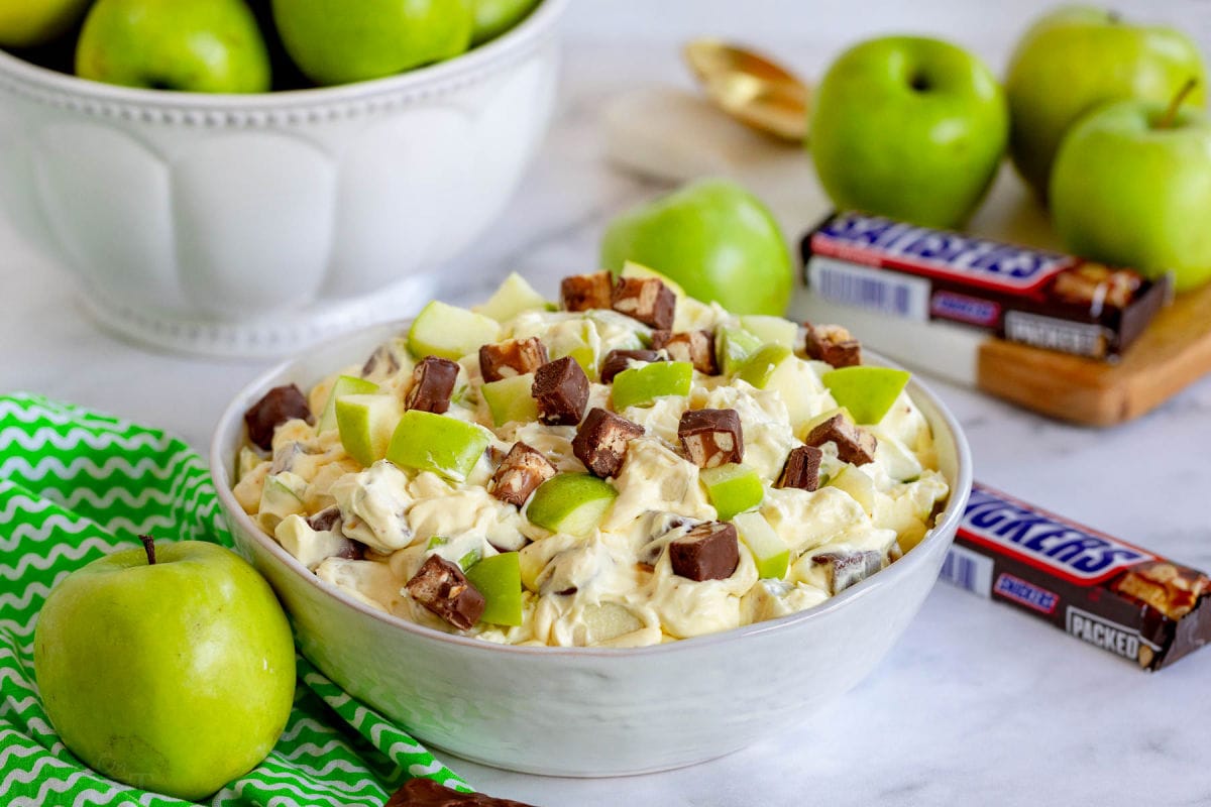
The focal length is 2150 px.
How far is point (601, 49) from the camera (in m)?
1.18
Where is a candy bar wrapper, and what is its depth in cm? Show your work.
Position in the image: (980, 284)
Opposite edges: (801, 248), (1150, 317)
Size in the image = √((1150 - 801)² + (317 - 248)²) = 356 px
Real size ≈ 13.9 cm
Distance from the camera = focal length · real size / size in the image = 2150 · 13.9 / 356 = 83.9 cm
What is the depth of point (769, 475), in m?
0.65
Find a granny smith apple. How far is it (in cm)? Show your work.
Position in the image: (909, 131)
Opposite edges: (812, 109), (1004, 150)
Size in the image = √((1004 - 812)² + (150 - 109)²) = 196 px
Real size ≈ 8.3 cm
Distance from the camera = focal length · real size / size in the image = 2150 · 8.3 / 196 = 91.0 cm
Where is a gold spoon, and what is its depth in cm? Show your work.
Position in the image: (751, 87)
Opposite edges: (685, 44), (806, 126)
Size in the image = √((806 - 685)² + (126 - 44)²) = 146 px
Real size ≈ 7.1 cm
Distance from the camera = focal length · real size / size in the image = 2150 · 7.1 / 146 = 104.6 cm
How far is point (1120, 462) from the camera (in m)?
0.80
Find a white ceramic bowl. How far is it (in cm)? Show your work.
Position in the image: (592, 681)
Opposite edges: (296, 620), (871, 663)
Size in the image = √((871 - 296)² + (663 - 620)²) = 577 px
Real size ≈ 16.4 cm
Distance from the camera = focal length · real size / size in the image = 2150 · 16.4 / 577 = 61.1 cm
